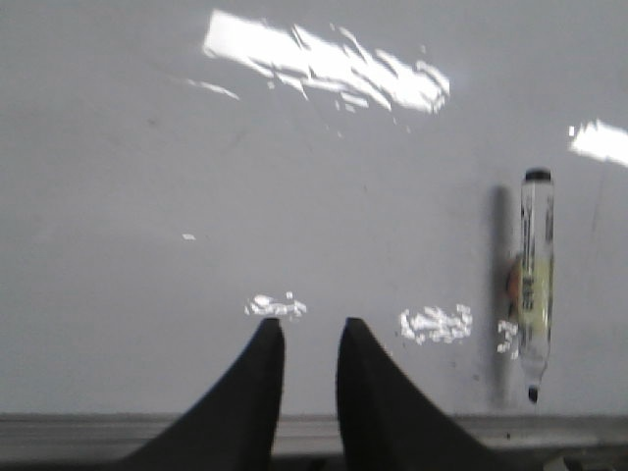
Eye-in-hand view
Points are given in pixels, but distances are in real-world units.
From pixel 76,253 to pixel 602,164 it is 314 mm.
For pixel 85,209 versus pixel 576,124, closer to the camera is pixel 85,209.
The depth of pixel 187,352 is 217 mm.
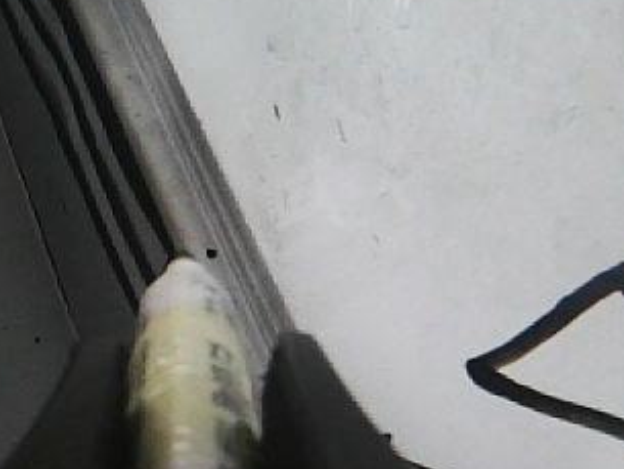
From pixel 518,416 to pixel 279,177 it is 79 mm.
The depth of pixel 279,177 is 251 mm.
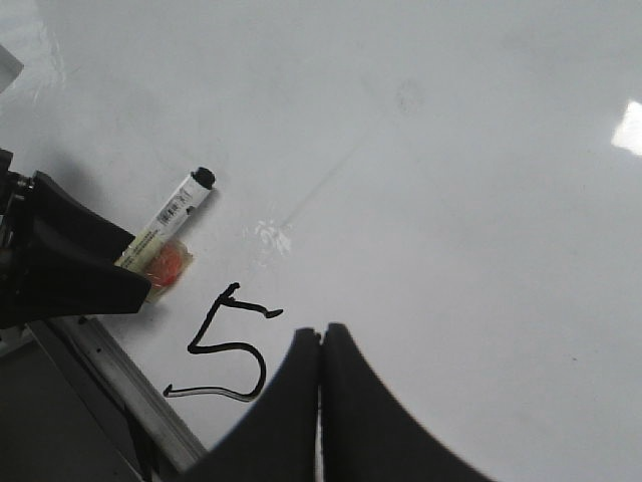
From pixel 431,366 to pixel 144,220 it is 212 mm.
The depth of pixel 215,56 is 342 mm.
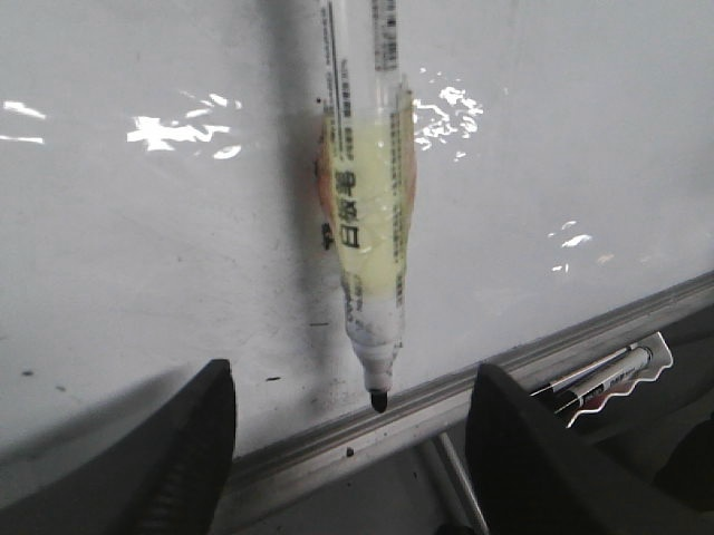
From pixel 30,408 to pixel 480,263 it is 137 mm.
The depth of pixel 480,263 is 192 mm.
